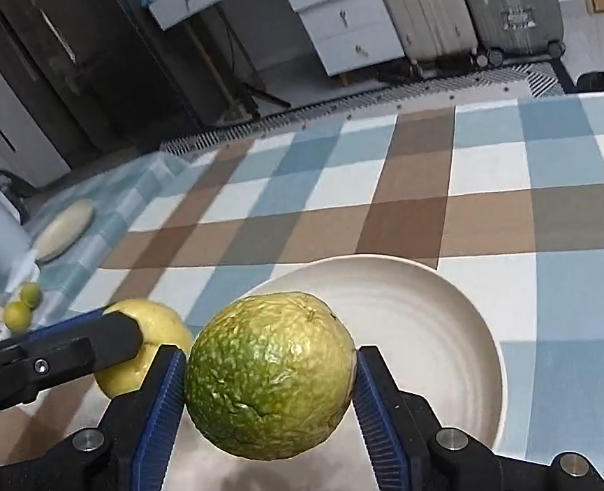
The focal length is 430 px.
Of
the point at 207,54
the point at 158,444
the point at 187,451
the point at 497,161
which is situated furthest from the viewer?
the point at 207,54

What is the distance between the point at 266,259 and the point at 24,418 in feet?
0.931

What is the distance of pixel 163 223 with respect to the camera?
49.5cm

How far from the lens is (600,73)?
1105 mm

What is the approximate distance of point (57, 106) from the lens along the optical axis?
244.1 centimetres

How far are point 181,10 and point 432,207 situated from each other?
179.5 cm

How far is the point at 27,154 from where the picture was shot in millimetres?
2893

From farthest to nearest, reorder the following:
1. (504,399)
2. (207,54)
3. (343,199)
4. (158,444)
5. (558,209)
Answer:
1. (207,54)
2. (343,199)
3. (558,209)
4. (504,399)
5. (158,444)

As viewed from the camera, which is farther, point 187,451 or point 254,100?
point 254,100

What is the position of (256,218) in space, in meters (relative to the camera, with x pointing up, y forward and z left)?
(0.026, 0.412, 0.044)

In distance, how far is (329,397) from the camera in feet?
0.322

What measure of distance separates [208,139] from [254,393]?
6.973 feet

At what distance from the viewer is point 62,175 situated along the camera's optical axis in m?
2.955

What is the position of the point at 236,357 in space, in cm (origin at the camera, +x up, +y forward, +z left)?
(-2.6, 9.9, 1.5)

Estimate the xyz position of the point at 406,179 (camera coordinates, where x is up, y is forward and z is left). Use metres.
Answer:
(0.057, 0.359, -0.090)

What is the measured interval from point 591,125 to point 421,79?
1449 millimetres

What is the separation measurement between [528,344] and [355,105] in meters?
1.585

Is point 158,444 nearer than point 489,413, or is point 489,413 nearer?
point 158,444

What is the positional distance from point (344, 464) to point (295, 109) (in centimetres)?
185.0

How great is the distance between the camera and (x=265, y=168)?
48.5 centimetres

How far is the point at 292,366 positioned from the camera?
9.7 centimetres

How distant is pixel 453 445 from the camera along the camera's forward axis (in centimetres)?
6.7

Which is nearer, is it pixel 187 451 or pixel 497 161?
pixel 187 451
